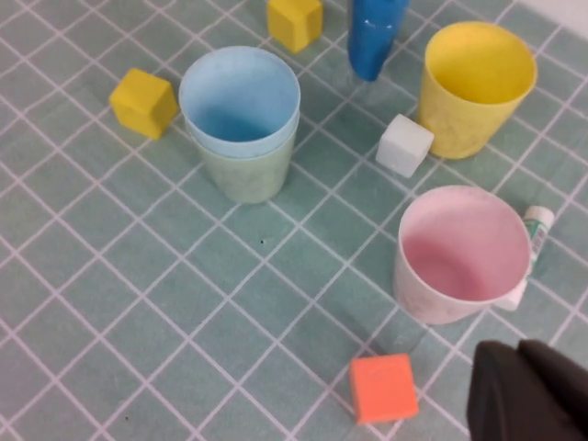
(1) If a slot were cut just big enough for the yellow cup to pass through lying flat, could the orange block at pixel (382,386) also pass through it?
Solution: Yes.
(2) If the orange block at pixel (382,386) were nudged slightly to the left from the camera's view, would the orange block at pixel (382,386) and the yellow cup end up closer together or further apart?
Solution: Further apart.
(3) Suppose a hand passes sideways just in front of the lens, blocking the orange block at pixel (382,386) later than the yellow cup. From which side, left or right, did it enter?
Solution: Right.
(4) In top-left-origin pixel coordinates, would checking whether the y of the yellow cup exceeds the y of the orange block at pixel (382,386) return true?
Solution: No.
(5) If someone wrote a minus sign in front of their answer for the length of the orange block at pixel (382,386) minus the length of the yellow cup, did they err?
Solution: No.
